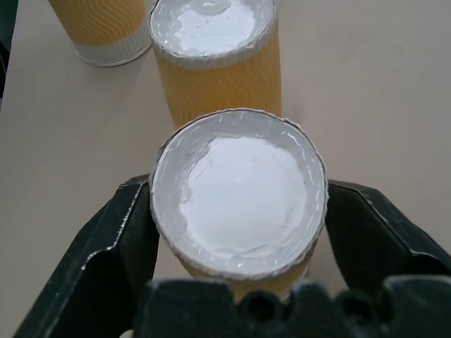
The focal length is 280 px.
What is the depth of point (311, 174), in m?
0.076
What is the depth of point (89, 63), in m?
0.223
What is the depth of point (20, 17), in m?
0.263
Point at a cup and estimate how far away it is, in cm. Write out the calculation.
Location: (238, 179)
Opposite edges: (152, 168), (319, 232)
Apparent span = √((319 - 152)² + (232 - 168)²) = 179 px
Real span ≈ 4.7 cm
Depth = focal length · real span / apparent span = 280 · 4.7 / 179 = 7.4 cm
